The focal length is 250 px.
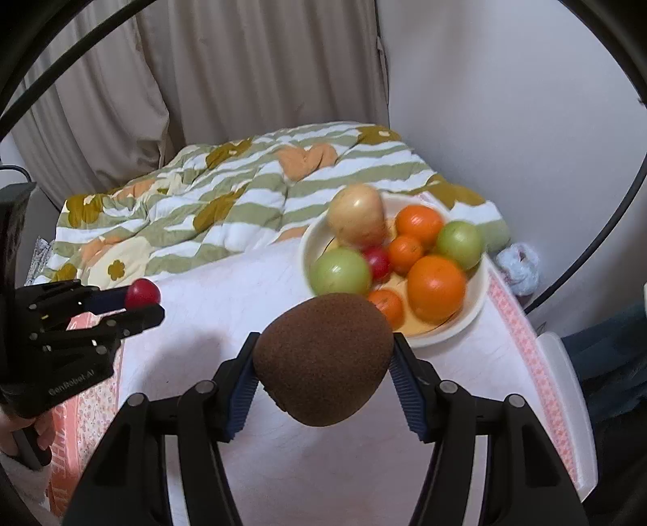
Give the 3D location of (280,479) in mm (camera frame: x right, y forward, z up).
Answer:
(-36, 152, -168)

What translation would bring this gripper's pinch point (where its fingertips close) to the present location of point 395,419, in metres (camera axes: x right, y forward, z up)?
(0.058, 0.048, -0.083)

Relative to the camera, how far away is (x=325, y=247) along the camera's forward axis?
0.950 ft

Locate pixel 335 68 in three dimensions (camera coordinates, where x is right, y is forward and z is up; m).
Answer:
(0.059, 0.958, 1.086)

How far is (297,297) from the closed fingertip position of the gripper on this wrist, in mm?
137

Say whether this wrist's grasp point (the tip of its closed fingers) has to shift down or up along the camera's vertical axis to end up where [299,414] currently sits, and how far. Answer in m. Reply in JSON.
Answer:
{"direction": "down", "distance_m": 0.019}

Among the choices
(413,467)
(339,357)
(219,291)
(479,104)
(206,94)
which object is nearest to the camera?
(339,357)

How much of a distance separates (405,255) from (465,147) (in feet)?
2.48

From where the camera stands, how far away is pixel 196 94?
33.71 inches

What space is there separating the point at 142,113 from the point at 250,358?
52.06 inches

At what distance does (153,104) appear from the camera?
2.412 ft

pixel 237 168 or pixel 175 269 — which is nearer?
pixel 175 269

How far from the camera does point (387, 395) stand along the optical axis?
192 mm

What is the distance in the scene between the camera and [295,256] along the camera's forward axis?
300 mm

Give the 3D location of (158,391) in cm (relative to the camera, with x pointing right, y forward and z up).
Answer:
(-17.9, 20.3, -12.5)

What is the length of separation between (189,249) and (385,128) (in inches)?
37.39

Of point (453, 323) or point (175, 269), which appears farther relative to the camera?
point (175, 269)

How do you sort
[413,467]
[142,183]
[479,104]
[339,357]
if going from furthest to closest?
[142,183], [479,104], [413,467], [339,357]

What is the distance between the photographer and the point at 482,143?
59.9 centimetres

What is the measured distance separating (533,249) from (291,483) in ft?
2.60

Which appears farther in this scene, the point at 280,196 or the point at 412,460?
the point at 280,196

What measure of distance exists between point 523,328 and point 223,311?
1.071 ft

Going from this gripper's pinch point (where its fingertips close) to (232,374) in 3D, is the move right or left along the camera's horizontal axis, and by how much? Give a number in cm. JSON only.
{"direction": "left", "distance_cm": 3.5}

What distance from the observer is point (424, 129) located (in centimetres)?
87.3

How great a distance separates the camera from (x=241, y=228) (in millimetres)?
561

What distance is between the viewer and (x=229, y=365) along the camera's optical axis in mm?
87

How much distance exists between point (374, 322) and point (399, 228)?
188mm
